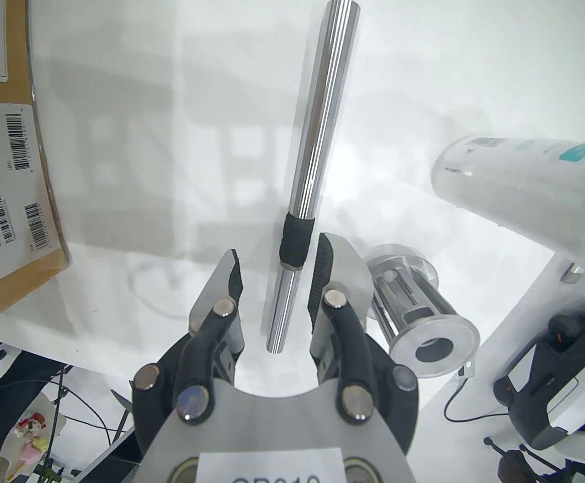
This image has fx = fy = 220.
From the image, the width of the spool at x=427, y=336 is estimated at 3.9 cm.
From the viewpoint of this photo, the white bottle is 7.6 cm away.
